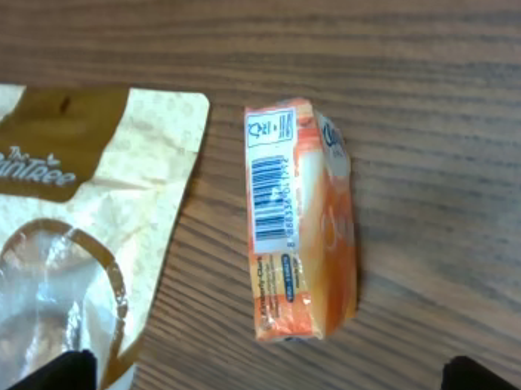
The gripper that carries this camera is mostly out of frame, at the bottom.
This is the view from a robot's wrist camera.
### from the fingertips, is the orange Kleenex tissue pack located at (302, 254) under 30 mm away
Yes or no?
no

